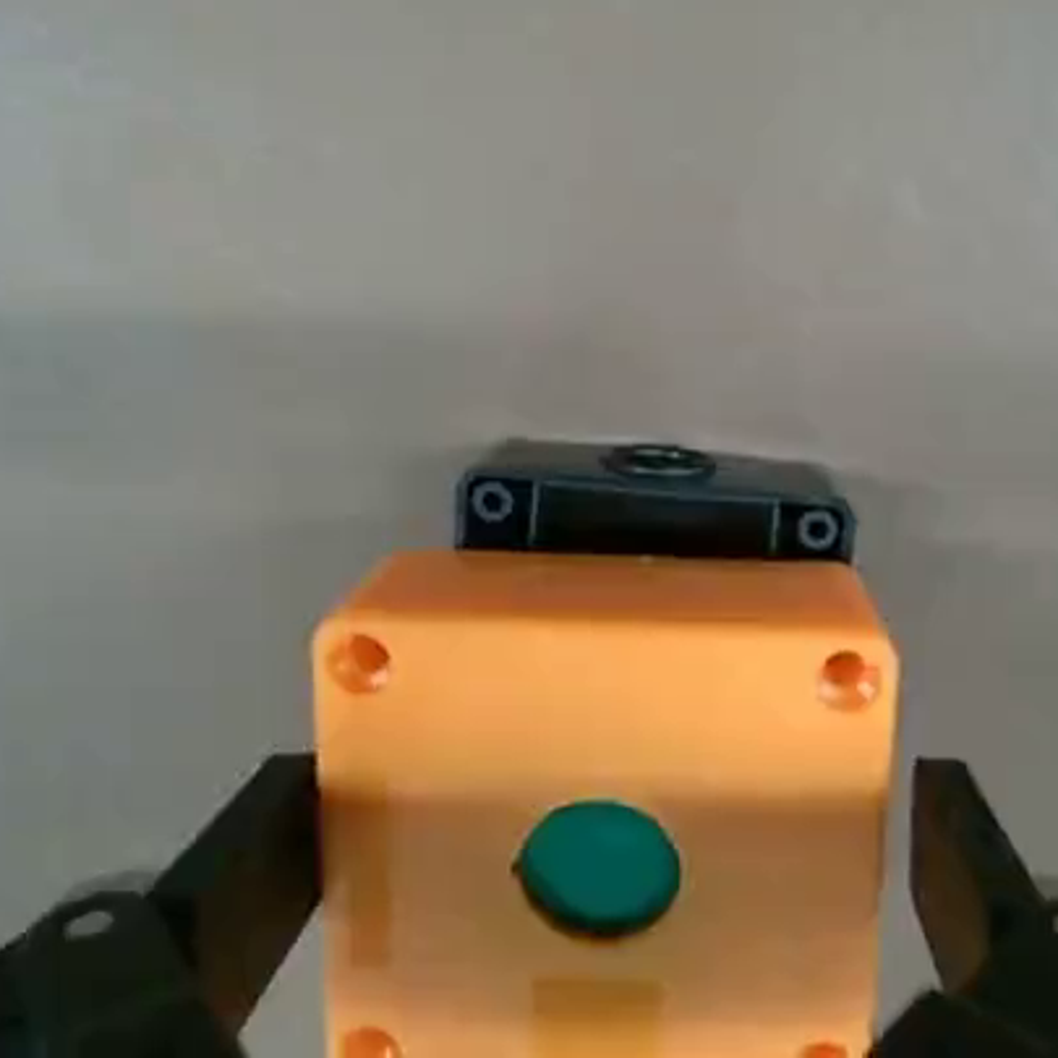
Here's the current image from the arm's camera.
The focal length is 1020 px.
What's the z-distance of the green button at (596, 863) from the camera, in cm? 13
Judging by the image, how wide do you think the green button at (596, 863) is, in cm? 2
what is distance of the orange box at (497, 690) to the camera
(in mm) 130
